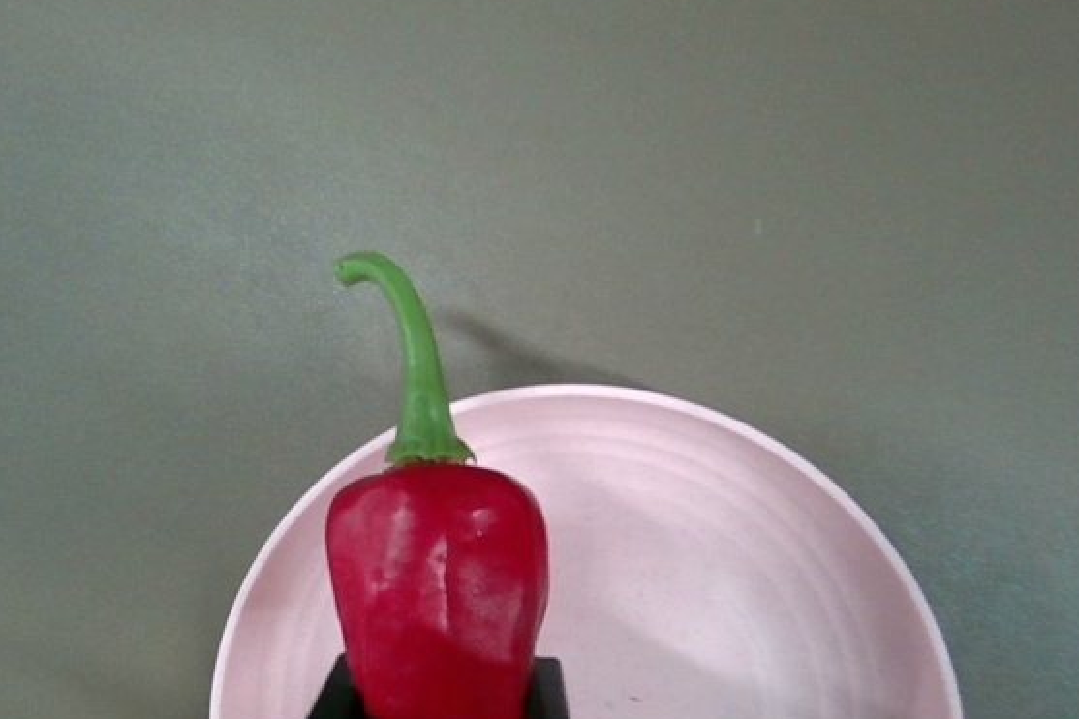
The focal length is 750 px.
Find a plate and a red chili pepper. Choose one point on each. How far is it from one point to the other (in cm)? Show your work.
Plate: pixel (740, 621), depth ≈ 20.5 cm
Red chili pepper: pixel (438, 543), depth ≈ 12.9 cm
Difference in the image plane ≈ 8.3 cm
Depth difference = 20.5 − 12.9 = 7.6 cm
Total distance = √(difference in the image plane² + depth difference²) = √(8.3² + 7.6²) = 11.3 cm
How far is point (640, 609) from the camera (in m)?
0.209
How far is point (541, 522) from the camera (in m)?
0.139
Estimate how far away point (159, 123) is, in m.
0.223
